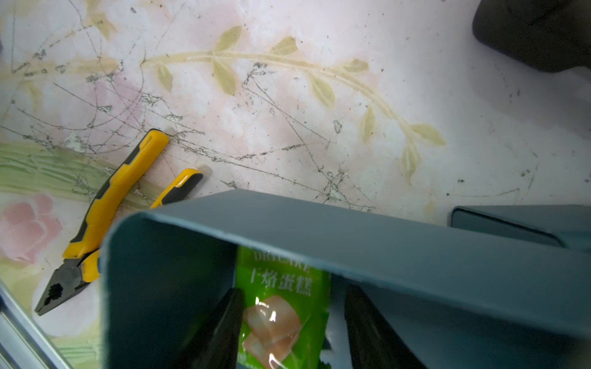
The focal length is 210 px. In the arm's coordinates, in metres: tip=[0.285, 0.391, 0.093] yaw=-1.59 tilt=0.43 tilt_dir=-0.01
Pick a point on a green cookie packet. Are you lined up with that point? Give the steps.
Green cookie packet: pixel (282, 312)
Going straight down, the gripper lands at: (293, 299)
Error right in the image ~ -0.005 m
Error up in the image ~ -0.003 m
Image right, in the arm's axes = (cos(yaw), sin(yaw)) = (cos(-1.59), sin(-1.59)) = (-0.019, -1.000)
Image up, in the arm's axes = (-sin(yaw), cos(yaw)) = (1.000, -0.019)
Move = error right * image right + error up * image up = -0.005 * (-0.019, -1.000) + (-0.003) * (1.000, -0.019) = (-0.003, 0.005) m
New position = tip + move = (0.285, 0.391) + (-0.003, 0.005) = (0.282, 0.396) m
Distance to move = sqrt((-0.003)**2 + 0.005**2) = 0.006 m
Lined up (within 0.02 m)? 0.006 < 0.02, so yes
